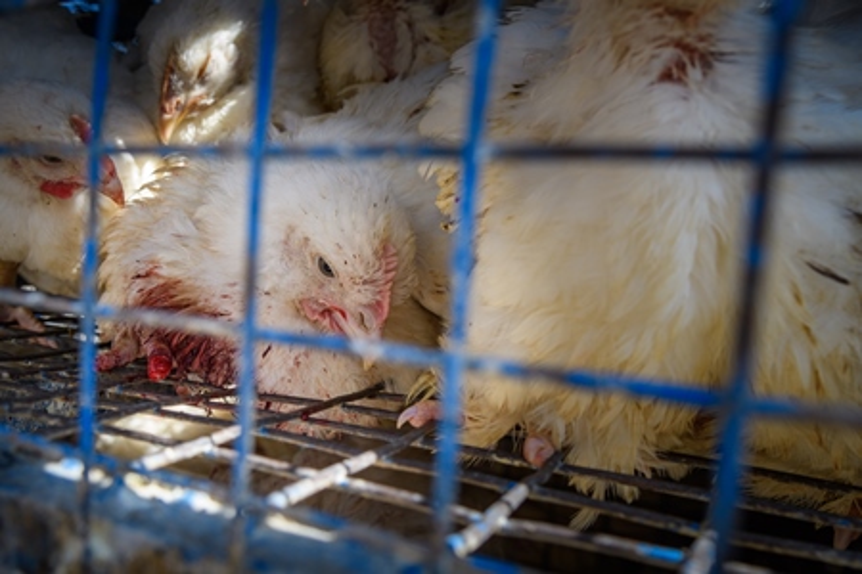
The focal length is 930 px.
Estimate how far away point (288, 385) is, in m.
0.417
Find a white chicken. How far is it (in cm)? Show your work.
Pixel: (297, 270)
Endpoints: (102, 282), (412, 259)
Size in the image = √((412 − 102)² + (282 − 259)²) = 311 px
True size ≈ 14.0 cm
Distance from the camera = focal length × true size / size in the image = 930 × 14.0 / 311 = 41.9 cm
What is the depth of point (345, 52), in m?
0.547
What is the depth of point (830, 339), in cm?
30.8
